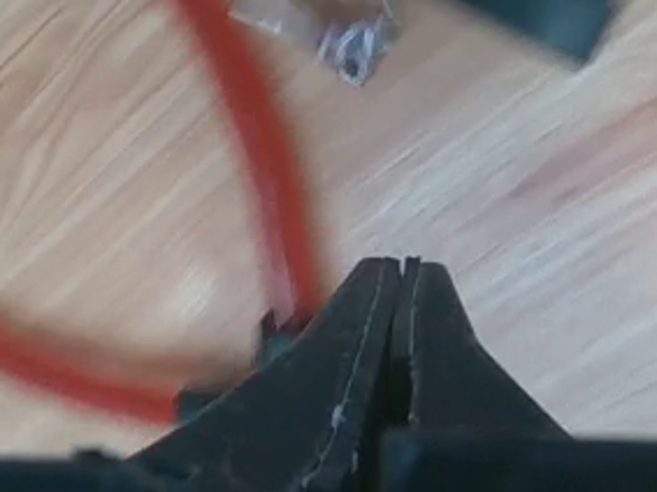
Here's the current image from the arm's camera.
Which is the more distant of the point at (344, 56) and the point at (388, 414)?
The point at (344, 56) is more distant.
For this image, determine the depth of the point at (484, 483). No need to be exact.
Depth: 3 cm.
Find the distance between the point at (261, 263) and the camera. No need to be exact.
The depth is 31 cm.
